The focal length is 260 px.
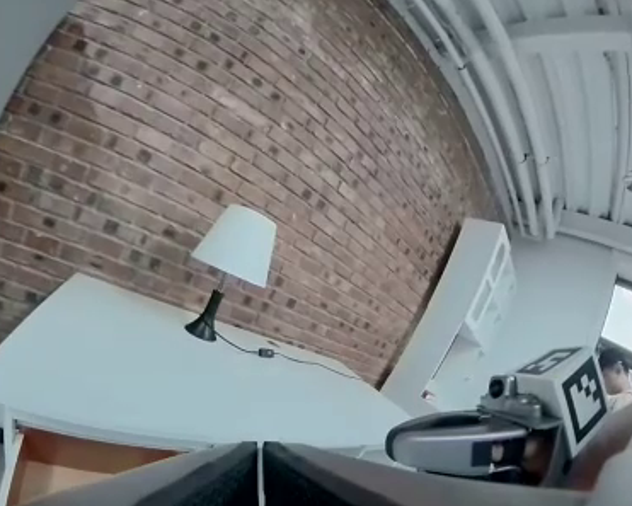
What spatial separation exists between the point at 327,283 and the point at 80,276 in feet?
3.17

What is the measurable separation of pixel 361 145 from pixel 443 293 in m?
1.03

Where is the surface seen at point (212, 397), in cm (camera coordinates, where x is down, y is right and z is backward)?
(25.0, -17.6, -37.5)

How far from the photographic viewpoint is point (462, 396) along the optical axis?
188.2cm

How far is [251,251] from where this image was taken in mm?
623

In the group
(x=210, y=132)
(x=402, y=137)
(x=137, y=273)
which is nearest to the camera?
(x=137, y=273)

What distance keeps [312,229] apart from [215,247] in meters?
0.54

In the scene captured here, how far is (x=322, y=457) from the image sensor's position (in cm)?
8.1

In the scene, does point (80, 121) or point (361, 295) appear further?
point (361, 295)

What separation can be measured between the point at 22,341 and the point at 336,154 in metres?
1.15

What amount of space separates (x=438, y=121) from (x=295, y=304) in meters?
1.36

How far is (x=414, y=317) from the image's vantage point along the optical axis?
1.71 metres

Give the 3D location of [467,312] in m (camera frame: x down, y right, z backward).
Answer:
(0.310, 0.907, -1.459)

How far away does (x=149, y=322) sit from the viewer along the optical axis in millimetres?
540

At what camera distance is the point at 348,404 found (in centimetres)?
71.3

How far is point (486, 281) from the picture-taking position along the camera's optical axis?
1543 mm

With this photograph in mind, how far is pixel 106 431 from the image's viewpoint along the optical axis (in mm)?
185

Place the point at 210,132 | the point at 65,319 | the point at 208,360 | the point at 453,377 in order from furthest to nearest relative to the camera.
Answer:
the point at 453,377 → the point at 210,132 → the point at 208,360 → the point at 65,319

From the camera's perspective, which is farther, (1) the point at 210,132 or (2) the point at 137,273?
(1) the point at 210,132

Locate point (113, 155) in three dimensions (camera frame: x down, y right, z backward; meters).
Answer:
(-0.322, -0.566, -0.620)

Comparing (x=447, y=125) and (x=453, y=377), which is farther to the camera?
(x=453, y=377)

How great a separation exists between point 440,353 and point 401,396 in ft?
1.16

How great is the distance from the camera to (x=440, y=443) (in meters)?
0.15
